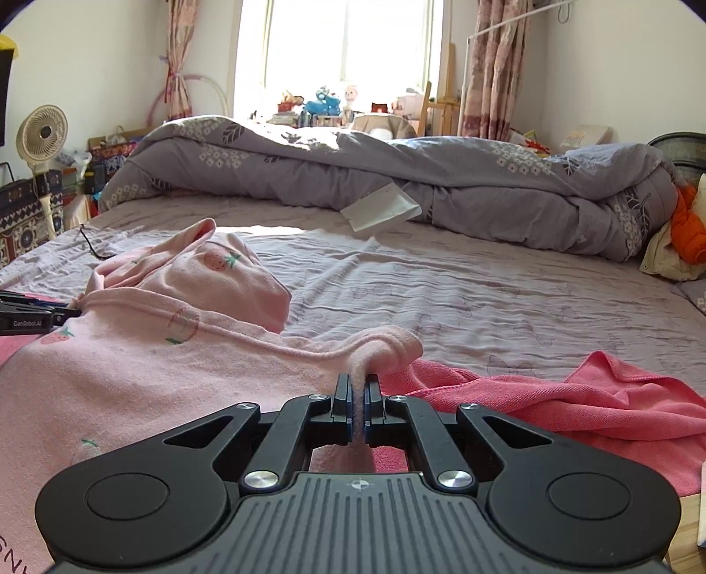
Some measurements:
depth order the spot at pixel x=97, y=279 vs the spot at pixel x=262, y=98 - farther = The spot at pixel x=262, y=98.
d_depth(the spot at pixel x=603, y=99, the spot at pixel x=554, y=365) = 31.4 inches.
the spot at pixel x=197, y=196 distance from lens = 30.6 inches.
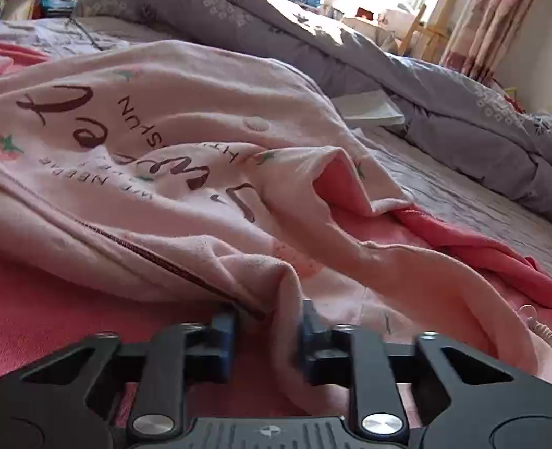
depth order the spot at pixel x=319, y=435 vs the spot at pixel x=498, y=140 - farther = The spot at pixel x=498, y=140.
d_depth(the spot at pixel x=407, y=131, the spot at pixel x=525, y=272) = 19.7 inches.
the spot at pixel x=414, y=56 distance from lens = 84.0 inches.
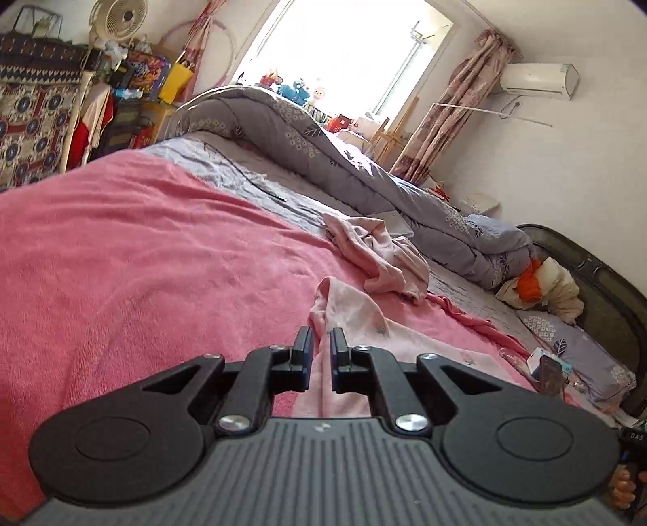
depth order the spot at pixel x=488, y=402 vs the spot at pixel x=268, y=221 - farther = The spot at pixel x=268, y=221.
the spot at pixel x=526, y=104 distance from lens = 75.6 inches.
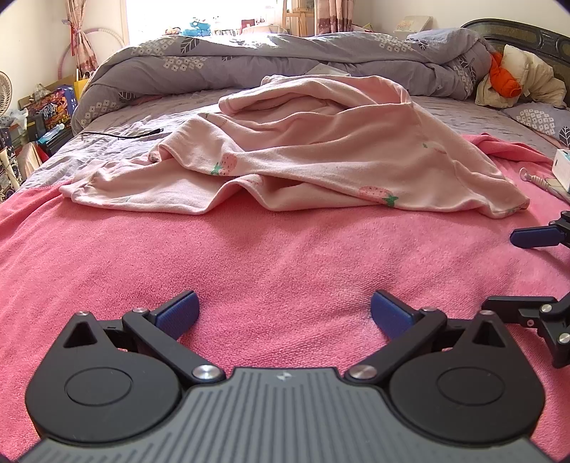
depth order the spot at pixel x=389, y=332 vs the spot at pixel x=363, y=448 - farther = The spot at pixel x=389, y=332.
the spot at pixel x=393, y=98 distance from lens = 11.3 inches.
